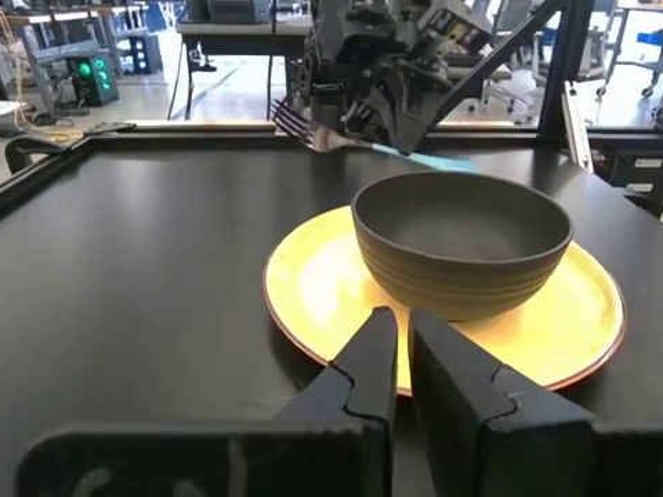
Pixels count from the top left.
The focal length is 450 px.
Prompt: what is distance of the spot at (x=125, y=28) to the camera
Response: 4.931 meters

Prompt: In terms of distance from the camera, by what margin does the plate seen at (x=304, y=282) exceed the spot at (x=420, y=355)?
Response: 0.275 meters

Prompt: i need the depth for the spot at (x=130, y=135)
Response: 0.713 meters

Prompt: Camera-to-spot at (x=221, y=327) range?
Response: 0.332 meters

